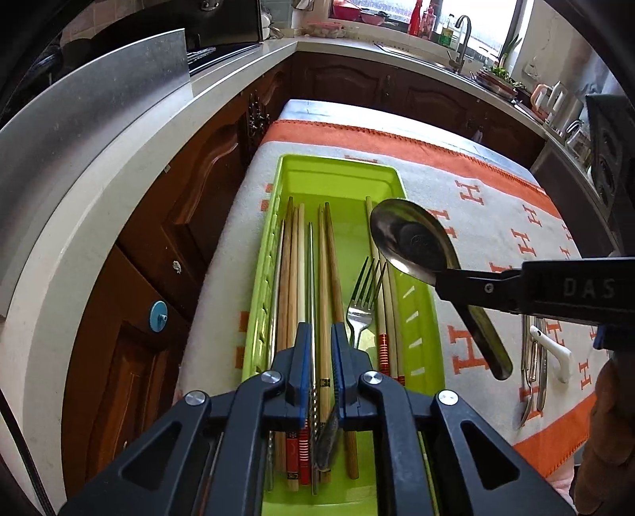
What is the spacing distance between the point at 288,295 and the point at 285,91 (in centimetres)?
74.5

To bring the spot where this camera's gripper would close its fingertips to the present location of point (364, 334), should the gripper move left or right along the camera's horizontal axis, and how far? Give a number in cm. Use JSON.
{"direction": "right", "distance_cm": 3.7}

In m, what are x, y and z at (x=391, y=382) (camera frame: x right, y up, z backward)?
(0.026, -0.039, -0.075)

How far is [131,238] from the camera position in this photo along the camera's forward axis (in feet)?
0.576

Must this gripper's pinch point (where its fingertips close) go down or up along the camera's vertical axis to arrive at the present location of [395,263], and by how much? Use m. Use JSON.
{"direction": "up", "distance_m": 0.038}

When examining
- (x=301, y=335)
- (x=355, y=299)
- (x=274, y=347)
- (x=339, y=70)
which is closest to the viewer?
(x=301, y=335)

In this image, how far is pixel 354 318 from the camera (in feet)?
0.587

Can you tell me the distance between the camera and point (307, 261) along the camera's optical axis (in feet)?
0.674

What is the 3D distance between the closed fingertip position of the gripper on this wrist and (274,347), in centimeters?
4.8

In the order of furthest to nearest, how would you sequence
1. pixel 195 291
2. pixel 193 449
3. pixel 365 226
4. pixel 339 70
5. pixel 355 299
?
1. pixel 339 70
2. pixel 195 291
3. pixel 365 226
4. pixel 355 299
5. pixel 193 449

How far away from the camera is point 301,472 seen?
118mm

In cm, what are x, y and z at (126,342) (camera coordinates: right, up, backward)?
(-18.7, -7.2, -17.9)

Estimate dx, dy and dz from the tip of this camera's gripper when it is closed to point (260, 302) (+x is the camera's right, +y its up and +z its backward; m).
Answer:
(-0.034, 0.014, -0.016)

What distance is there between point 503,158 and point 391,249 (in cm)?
58.8

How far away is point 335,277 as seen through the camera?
0.196 metres

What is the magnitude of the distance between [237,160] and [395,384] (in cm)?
45.8

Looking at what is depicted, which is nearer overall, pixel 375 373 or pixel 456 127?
pixel 375 373

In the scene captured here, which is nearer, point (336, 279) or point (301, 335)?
point (301, 335)

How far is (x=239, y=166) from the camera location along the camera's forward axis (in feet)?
1.416

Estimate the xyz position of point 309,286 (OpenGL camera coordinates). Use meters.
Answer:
(-0.005, -0.013, -0.192)

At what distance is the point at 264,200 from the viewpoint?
24.5 cm

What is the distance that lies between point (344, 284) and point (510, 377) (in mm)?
196

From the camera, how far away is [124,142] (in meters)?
0.141

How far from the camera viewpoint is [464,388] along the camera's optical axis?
0.528 feet

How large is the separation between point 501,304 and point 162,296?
0.308 m

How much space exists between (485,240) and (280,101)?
2.225 feet
